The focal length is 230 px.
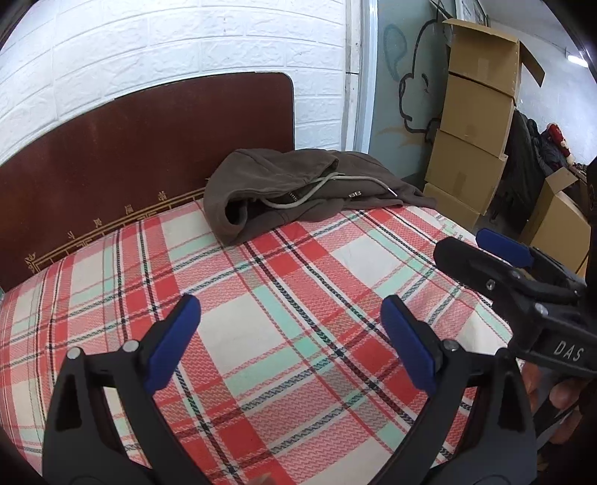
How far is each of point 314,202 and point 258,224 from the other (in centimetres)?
10.3

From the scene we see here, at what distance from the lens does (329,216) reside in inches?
15.24

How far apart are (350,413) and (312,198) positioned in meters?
0.316

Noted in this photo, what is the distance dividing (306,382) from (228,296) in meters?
0.140

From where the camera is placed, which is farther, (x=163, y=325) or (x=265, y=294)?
(x=265, y=294)

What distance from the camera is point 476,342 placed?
0.184m

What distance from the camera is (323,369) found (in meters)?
0.195

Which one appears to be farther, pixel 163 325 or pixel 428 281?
pixel 428 281

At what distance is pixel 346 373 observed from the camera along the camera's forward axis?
189 millimetres

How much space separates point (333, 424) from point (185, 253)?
1.002 ft

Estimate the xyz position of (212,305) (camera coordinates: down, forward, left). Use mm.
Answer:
(80, 259, 98)

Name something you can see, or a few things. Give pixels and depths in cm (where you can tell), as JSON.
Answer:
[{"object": "headboard", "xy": [131, 149]}, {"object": "bed", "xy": [261, 317], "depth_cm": 24.7}]

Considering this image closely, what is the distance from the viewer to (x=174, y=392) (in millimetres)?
172

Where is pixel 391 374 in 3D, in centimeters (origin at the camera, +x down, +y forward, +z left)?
(13.2, 18.1, -9.7)

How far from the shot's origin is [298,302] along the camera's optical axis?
0.263m

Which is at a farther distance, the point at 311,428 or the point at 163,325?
the point at 311,428

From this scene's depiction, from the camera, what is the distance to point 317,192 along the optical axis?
0.376 meters

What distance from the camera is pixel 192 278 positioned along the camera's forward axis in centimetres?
29.0
